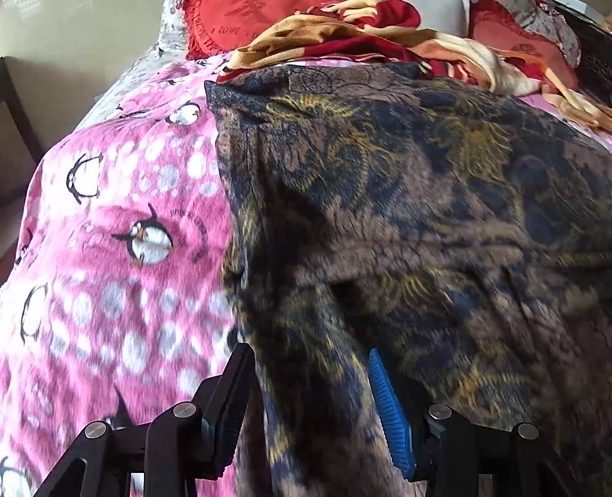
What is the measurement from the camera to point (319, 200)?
0.20m

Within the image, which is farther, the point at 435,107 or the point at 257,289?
the point at 435,107

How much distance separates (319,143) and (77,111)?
57.67 inches

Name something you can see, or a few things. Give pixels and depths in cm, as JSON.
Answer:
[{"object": "dark patterned garment", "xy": [440, 232], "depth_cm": 18.6}, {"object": "pink penguin blanket", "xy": [113, 263], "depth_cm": 18.0}]

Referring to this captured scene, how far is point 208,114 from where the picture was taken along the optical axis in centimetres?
25.0

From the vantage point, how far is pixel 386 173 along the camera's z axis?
19.5cm

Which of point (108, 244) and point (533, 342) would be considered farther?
point (108, 244)

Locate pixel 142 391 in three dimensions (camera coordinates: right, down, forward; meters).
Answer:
(-0.093, 0.078, 0.143)

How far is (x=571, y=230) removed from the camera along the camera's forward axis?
0.578ft

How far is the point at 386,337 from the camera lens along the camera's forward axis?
161 mm

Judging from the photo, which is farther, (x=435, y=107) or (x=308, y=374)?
(x=435, y=107)

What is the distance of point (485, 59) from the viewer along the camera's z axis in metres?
0.27

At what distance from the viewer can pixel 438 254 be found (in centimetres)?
18.1

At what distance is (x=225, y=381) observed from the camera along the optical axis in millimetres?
87

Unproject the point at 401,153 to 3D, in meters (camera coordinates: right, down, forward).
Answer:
(0.064, -0.066, 0.196)

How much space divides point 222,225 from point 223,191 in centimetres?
2.9

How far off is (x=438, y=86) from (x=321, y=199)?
6.72 inches

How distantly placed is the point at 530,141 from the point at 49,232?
457 mm
